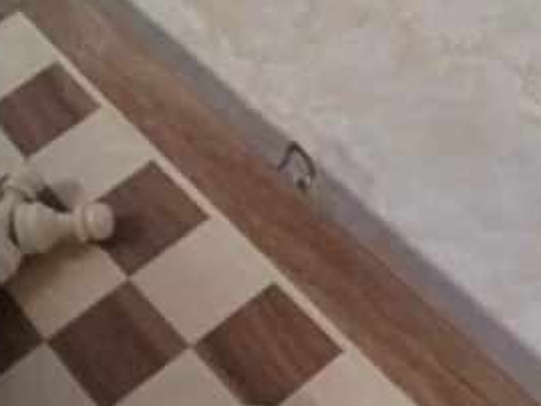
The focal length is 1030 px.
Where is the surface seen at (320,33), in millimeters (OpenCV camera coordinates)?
(18, -62, 374)

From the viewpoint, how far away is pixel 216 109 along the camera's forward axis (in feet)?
1.183

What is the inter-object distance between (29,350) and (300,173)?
0.325 feet

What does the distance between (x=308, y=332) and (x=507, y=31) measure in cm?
14.8

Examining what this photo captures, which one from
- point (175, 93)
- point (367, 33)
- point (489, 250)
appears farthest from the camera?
point (367, 33)

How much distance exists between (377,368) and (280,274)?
4.1 centimetres

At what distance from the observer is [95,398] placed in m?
0.274

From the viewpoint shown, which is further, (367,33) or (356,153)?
(367,33)

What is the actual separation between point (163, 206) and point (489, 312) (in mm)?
102

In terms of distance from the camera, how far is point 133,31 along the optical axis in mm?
391

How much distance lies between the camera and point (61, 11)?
0.369m

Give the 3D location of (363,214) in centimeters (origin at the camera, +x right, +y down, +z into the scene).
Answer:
(2.9, 0.3, 32.4)

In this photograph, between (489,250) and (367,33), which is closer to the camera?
(489,250)

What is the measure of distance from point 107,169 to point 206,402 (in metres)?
0.089

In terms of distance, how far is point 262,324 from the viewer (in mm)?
279

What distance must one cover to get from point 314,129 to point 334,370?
10.6cm

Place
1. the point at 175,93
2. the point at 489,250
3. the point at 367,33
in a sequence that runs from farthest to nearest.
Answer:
the point at 367,33
the point at 175,93
the point at 489,250

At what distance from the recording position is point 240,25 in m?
0.383

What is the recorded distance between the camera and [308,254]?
0.290 m

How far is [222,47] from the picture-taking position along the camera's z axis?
378mm

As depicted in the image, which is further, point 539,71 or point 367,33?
point 367,33

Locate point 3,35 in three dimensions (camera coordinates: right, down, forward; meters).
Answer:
(-0.097, -0.061, 0.367)

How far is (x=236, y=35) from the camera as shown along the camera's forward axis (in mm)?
380
